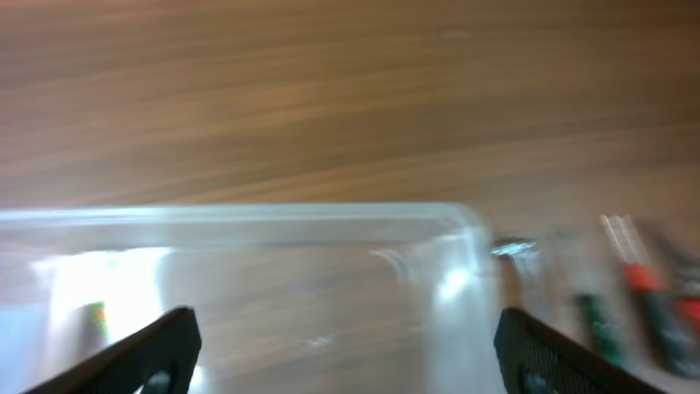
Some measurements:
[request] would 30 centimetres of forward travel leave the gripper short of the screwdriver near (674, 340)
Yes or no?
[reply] no
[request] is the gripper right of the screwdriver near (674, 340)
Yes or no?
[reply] no
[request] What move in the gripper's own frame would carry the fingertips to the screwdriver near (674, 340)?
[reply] right by 27.8 centimetres, down by 17.2 centimetres and forward by 14.8 centimetres
